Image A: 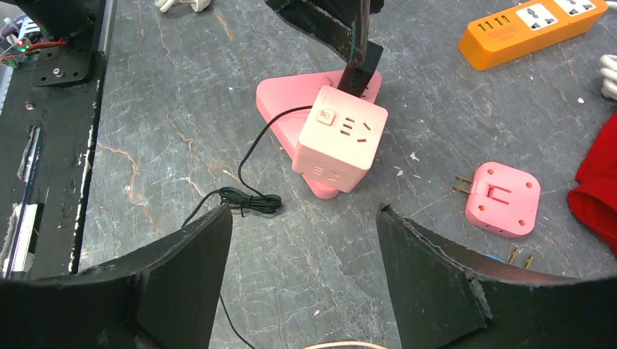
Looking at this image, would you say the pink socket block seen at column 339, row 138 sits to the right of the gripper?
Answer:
yes
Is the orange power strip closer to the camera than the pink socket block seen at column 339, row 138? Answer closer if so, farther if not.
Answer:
farther
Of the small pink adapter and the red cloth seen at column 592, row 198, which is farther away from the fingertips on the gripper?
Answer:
the red cloth
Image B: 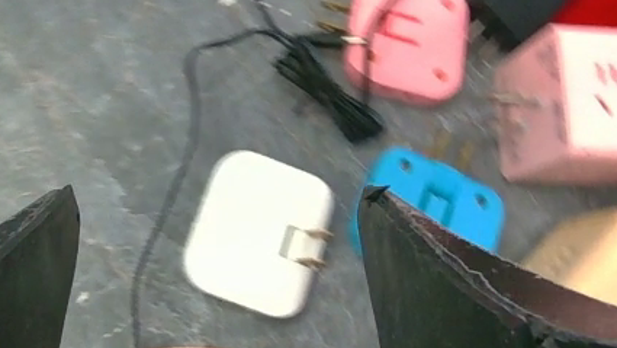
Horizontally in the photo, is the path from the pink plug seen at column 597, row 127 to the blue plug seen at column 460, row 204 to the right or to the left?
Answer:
left
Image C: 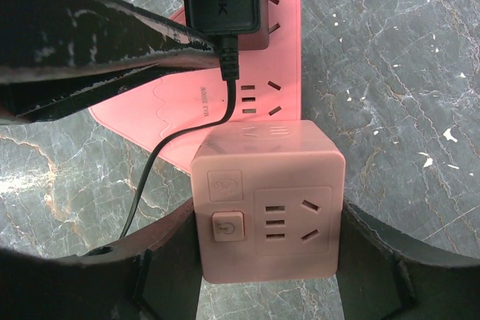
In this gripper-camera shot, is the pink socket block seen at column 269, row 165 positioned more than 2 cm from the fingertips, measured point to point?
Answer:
yes
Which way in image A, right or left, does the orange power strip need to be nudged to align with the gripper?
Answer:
left
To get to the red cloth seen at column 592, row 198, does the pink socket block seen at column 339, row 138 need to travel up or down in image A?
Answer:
down
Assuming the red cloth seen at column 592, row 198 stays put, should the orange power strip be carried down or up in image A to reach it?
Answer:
down
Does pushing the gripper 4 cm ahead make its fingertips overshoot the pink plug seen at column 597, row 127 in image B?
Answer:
no
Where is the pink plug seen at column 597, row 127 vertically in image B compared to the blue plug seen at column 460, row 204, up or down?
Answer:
up
